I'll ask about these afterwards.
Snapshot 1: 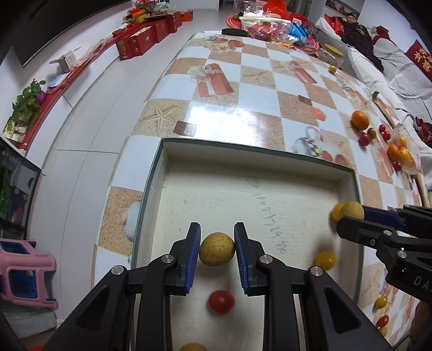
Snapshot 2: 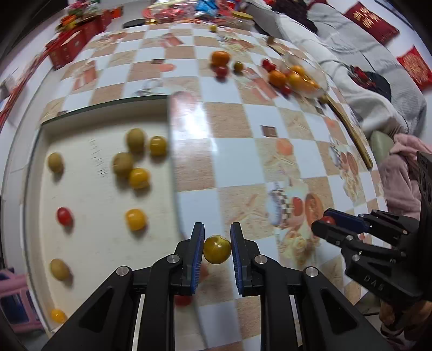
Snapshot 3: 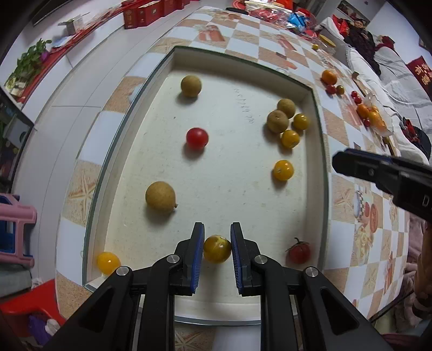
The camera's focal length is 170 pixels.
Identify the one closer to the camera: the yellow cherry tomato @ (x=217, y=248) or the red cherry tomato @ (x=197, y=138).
The yellow cherry tomato
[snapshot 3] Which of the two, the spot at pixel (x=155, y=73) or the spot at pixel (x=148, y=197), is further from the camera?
The spot at pixel (x=155, y=73)
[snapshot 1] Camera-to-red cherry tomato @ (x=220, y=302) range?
~10.6 cm
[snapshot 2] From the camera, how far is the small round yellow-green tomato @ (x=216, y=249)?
~11.2 cm
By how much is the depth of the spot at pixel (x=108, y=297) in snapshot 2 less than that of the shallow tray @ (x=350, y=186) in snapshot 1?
9.9 cm
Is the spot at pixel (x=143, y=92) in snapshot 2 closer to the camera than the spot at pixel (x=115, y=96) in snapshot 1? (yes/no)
Yes
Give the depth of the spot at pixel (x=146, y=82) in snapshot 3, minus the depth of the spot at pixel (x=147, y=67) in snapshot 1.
-97.9 cm
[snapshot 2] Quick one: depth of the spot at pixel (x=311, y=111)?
~27.8 cm
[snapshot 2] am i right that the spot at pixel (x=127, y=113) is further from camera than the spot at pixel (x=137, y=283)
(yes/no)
Yes
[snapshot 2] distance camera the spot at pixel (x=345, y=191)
~23.7 cm
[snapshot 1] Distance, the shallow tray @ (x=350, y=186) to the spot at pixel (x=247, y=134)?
~13.9 cm
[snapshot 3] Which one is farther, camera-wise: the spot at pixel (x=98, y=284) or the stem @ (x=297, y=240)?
The stem @ (x=297, y=240)
